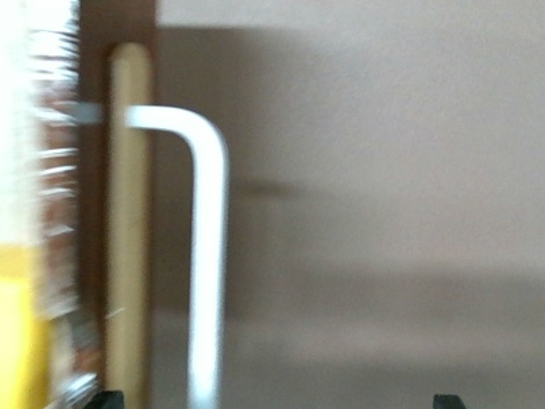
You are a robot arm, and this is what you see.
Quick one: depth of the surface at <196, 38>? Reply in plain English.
The camera is separated from the surface at <196, 38> by 0.322 meters.
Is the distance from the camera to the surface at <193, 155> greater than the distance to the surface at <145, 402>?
yes
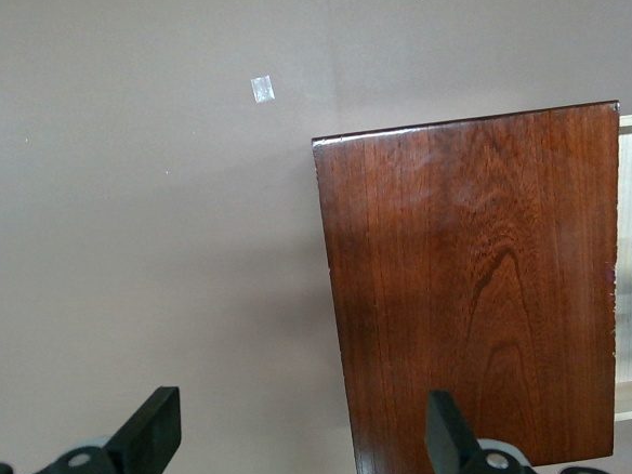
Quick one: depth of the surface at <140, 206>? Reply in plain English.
The camera is separated from the surface at <140, 206> by 0.571 meters.
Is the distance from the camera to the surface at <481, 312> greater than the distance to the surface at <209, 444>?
no
